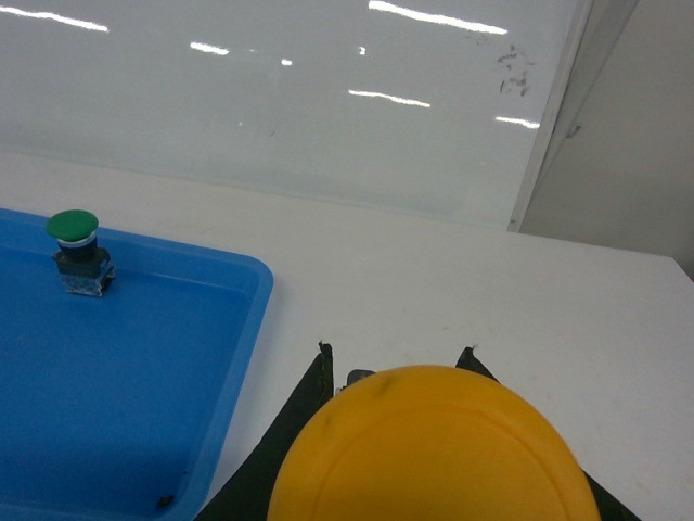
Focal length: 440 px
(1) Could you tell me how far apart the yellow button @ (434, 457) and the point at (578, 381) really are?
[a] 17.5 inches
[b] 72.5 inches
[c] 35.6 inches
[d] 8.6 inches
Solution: a
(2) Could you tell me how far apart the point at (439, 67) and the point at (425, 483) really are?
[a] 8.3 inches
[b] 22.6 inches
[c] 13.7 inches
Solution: b
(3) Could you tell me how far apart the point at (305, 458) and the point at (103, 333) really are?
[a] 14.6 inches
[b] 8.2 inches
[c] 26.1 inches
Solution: a
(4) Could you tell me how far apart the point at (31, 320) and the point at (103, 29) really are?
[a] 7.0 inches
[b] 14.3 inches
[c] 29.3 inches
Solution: b
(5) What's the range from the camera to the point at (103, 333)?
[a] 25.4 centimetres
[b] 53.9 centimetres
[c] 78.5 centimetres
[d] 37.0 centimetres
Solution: d
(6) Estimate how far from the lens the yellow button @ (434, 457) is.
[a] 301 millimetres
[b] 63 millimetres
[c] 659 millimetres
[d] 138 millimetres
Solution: b
